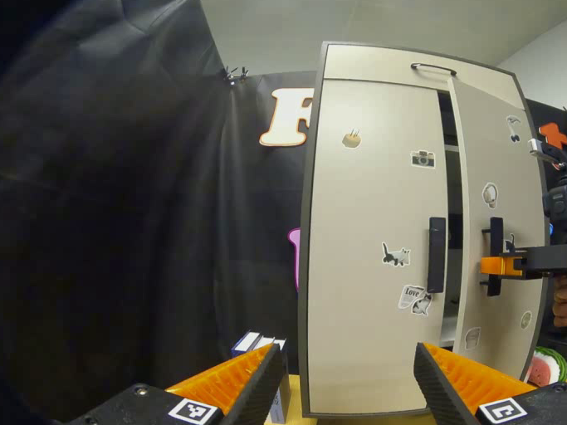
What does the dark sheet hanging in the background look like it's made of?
Black plastic or fabric sheeting
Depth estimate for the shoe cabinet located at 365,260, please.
426mm
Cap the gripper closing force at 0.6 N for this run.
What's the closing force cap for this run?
0.6 N
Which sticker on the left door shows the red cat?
The cat sticker on the left door is black and grey, not red.
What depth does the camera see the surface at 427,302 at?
392mm
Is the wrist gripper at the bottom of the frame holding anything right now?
No, its jaws are open and empty
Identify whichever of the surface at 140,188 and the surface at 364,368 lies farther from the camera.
the surface at 140,188
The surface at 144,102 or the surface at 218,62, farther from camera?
the surface at 218,62
